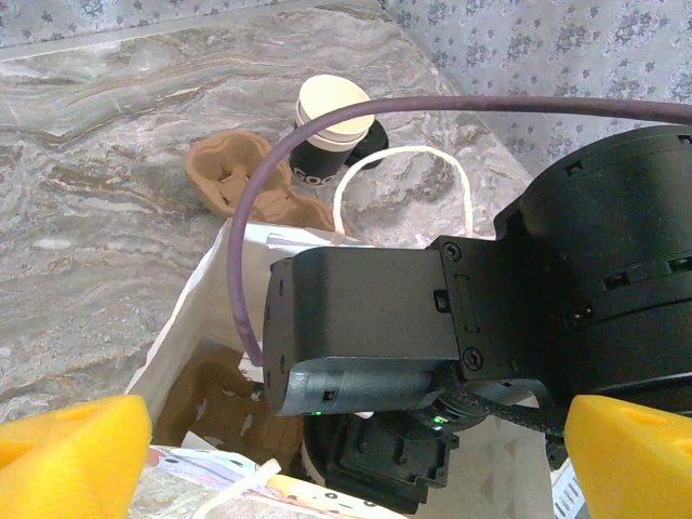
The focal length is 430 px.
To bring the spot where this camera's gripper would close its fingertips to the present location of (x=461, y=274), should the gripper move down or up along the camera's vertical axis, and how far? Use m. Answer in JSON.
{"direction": "up", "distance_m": 0.030}

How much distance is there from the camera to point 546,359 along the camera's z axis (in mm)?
141

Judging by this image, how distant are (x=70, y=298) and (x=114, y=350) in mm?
70

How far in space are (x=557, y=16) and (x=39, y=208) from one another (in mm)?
765

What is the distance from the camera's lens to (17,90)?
1.629 feet

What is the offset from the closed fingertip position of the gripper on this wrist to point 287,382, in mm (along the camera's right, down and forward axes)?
(-21, 3, 40)

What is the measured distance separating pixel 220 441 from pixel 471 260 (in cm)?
35.0

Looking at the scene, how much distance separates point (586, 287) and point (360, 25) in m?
0.785

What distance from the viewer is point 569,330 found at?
11.7cm

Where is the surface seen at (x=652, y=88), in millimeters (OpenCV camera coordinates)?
(437, -249, 608)

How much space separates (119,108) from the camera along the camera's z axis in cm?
53.0

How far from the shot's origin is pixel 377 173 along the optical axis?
624mm

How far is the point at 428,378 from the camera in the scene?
5.81 inches

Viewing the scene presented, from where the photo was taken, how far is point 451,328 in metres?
0.137

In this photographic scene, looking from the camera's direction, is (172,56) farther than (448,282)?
Yes

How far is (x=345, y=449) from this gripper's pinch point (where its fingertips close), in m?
0.147

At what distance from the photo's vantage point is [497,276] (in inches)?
5.97

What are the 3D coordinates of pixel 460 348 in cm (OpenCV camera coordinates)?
(3.4, 2.8, 13.4)

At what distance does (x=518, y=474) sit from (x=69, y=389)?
0.384m

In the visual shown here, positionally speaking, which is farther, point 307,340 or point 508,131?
point 508,131

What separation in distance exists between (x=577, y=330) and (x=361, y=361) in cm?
6.1

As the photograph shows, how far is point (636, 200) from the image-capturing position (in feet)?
0.358

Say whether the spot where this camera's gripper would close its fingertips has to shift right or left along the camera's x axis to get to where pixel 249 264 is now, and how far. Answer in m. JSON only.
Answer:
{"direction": "left", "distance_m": 0.063}

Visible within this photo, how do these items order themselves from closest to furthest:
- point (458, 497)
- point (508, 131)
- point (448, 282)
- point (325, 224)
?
point (448, 282) → point (458, 497) → point (325, 224) → point (508, 131)

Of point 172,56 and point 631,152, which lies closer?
point 631,152

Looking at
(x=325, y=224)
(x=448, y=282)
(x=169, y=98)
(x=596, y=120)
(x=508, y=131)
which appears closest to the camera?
(x=448, y=282)

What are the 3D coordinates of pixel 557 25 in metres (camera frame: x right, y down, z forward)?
(0.327, -0.373, 0.666)
